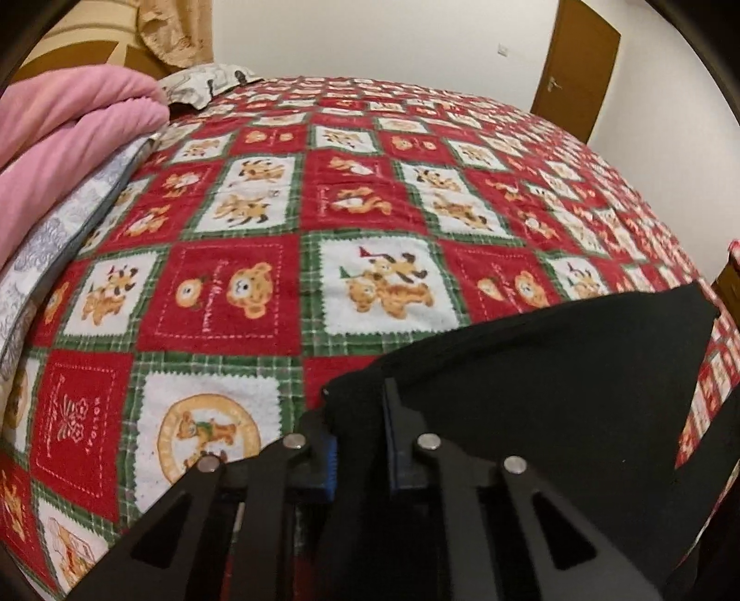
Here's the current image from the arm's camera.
How far from point (169, 191) is point (300, 282)? Measure in meters.
Answer:
roughly 0.211 m
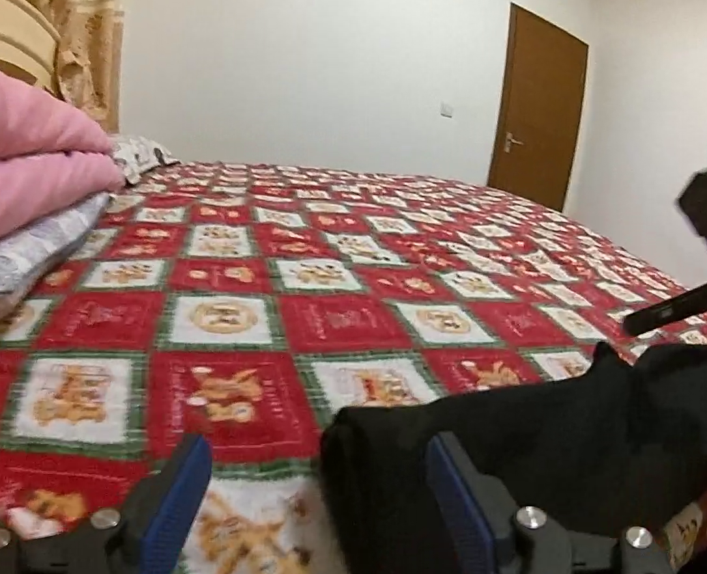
How far from point (188, 478) is point (579, 271)? Measure in meters.
Answer:
roughly 0.777 m
